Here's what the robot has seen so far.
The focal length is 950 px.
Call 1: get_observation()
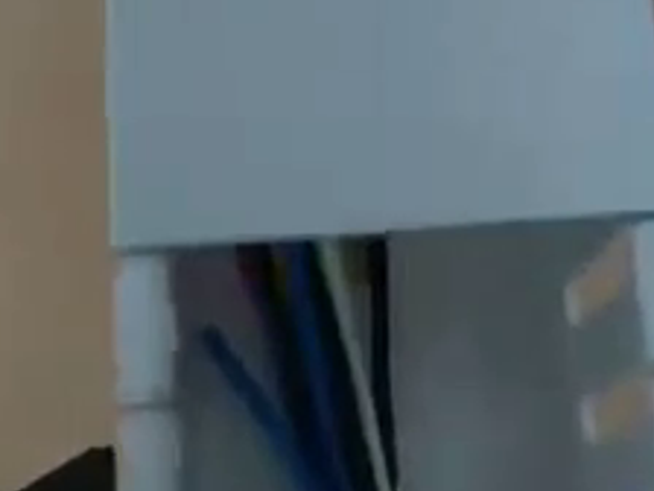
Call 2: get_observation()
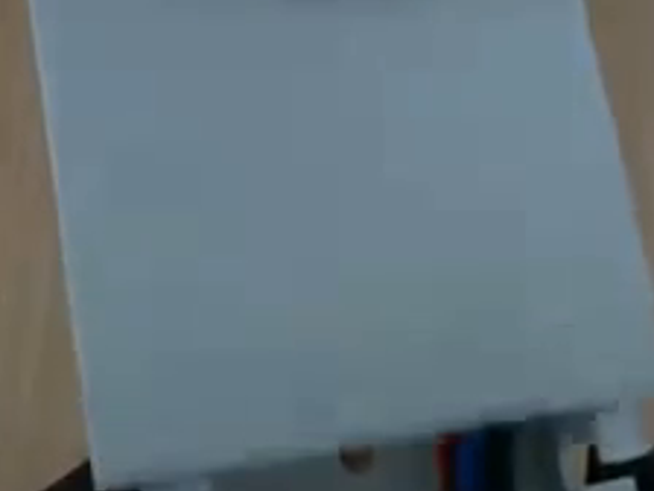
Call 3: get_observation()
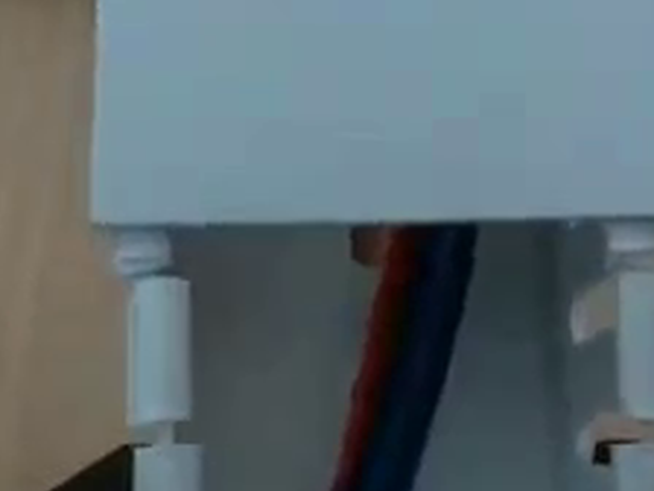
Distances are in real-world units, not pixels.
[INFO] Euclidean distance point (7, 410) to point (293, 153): 0.060 meters
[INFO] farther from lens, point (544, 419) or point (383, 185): point (544, 419)
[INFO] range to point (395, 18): 0.087 meters
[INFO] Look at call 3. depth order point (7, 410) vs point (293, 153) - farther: point (7, 410)
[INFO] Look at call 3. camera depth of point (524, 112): 0.086 meters
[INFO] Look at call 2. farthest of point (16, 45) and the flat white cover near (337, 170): point (16, 45)
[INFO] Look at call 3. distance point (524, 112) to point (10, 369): 0.075 meters
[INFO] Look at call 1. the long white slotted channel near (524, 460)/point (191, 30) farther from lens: the long white slotted channel near (524, 460)
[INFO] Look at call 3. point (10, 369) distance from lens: 0.122 meters
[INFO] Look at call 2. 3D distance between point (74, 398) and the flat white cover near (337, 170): 0.057 meters
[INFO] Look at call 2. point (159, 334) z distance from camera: 0.083 meters
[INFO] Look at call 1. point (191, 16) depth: 0.089 meters
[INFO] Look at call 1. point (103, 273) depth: 0.129 meters
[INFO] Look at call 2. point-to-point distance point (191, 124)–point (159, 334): 0.020 meters
